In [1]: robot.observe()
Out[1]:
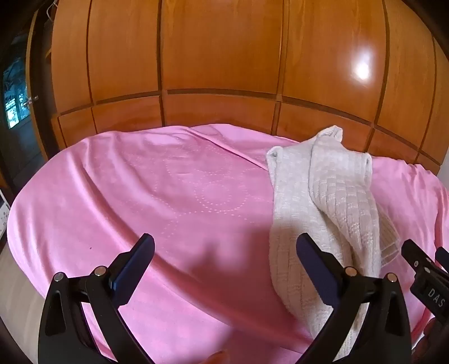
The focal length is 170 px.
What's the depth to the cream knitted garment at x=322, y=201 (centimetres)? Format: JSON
{"answer_cm": 24.2}
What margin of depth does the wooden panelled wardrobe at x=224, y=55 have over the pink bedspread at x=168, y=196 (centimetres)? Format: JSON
{"answer_cm": 11.5}
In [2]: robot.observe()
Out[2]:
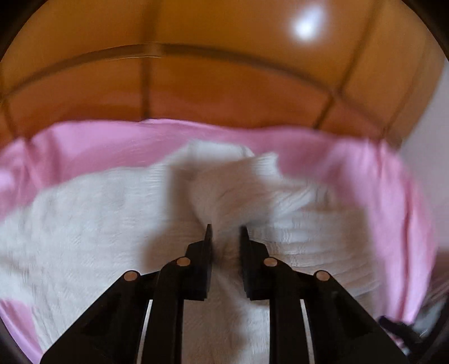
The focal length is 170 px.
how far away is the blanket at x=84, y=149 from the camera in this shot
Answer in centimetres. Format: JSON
{"answer_cm": 21.4}
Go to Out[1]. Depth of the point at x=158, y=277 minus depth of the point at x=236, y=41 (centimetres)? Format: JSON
{"answer_cm": -21.0}
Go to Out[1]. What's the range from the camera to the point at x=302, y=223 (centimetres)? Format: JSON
{"answer_cm": 25.1}
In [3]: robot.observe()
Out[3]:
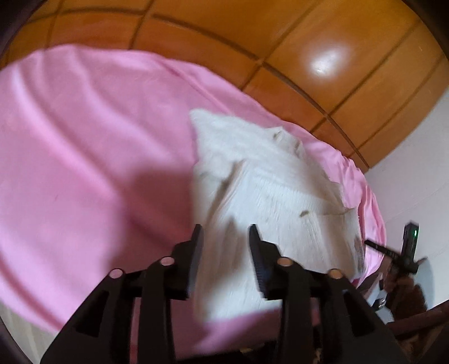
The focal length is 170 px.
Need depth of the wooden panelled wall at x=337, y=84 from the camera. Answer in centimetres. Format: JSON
{"answer_cm": 48.9}
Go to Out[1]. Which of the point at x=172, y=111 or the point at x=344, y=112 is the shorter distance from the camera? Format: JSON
{"answer": "point at x=344, y=112"}
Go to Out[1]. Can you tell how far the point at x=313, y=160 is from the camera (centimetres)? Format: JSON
{"answer_cm": 35.9}
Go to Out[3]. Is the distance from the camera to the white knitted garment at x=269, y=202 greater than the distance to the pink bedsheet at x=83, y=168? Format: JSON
{"answer": true}
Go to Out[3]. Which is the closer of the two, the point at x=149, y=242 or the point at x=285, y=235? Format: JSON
{"answer": "point at x=149, y=242"}
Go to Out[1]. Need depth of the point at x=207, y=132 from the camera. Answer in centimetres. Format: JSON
{"answer_cm": 52.5}
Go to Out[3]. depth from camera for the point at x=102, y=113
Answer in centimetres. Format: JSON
{"answer_cm": 19.0}
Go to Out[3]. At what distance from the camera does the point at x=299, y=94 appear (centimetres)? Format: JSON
{"answer_cm": 54.9}
